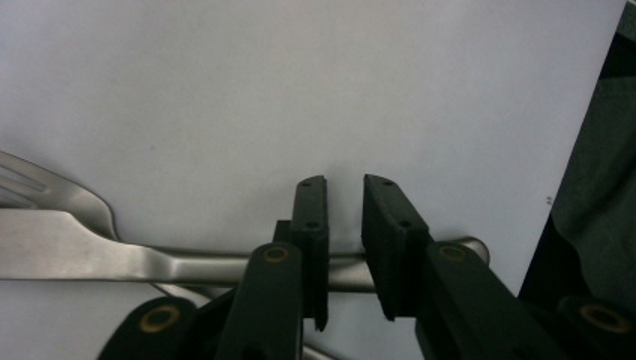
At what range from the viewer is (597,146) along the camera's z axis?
17.6 cm

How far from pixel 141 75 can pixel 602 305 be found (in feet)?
0.461

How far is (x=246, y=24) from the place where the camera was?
0.121 metres

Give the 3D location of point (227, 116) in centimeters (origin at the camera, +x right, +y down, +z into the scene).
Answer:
(-3.3, -2.3, 11.7)

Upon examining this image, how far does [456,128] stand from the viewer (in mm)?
126

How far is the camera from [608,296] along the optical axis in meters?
0.160

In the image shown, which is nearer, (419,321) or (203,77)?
(419,321)

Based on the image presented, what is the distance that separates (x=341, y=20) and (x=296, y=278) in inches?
4.09

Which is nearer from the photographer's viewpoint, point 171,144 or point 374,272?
point 374,272

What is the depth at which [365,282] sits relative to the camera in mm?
101

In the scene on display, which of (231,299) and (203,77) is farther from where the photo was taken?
(203,77)

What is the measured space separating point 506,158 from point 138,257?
13.7 cm

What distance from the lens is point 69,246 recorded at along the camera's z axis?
10.3 centimetres

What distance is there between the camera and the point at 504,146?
127mm

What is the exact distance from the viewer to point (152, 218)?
0.361 feet

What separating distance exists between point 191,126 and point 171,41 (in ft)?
0.108

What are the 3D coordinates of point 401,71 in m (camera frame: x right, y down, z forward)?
(0.032, -0.042, 0.126)
